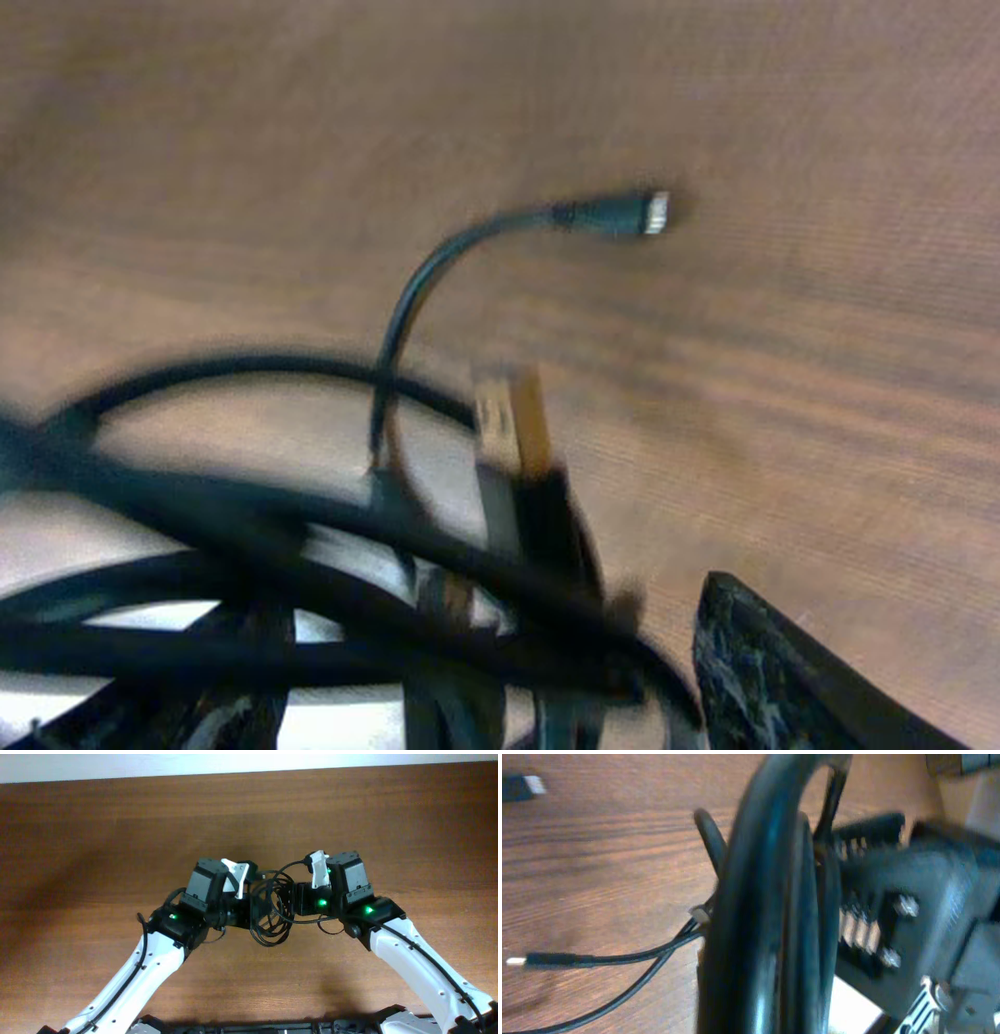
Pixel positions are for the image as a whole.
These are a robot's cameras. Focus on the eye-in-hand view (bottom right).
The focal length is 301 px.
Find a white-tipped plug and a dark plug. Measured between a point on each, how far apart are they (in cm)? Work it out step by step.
White-tipped plug: at (543, 959), depth ≈ 19.5 cm
Dark plug: at (514, 788), depth ≈ 19.2 cm
Offset in the image plane ≈ 11.2 cm
Depth offset = 19.5 − 19.2 = 0.3 cm
Straight-line distance = √(offset in the image plane² + depth offset²) = √(11.2² + 0.3²) = 11.2 cm
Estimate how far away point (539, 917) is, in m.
0.20
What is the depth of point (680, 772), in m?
0.27
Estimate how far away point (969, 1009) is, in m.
0.11
